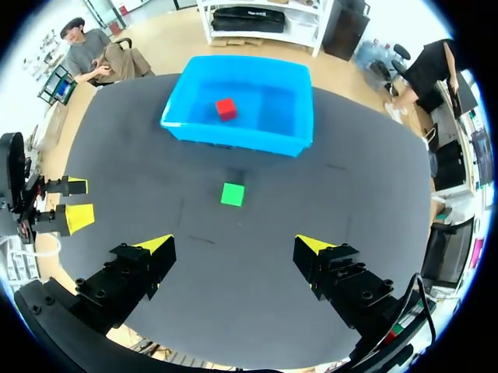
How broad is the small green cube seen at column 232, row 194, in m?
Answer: 0.032 metres
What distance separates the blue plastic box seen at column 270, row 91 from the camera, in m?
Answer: 0.296 metres
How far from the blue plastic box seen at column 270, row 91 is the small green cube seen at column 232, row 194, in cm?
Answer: 22.3 centimetres
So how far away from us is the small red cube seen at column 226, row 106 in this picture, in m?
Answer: 0.262 metres
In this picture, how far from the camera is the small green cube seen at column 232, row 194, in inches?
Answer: 9.4 inches
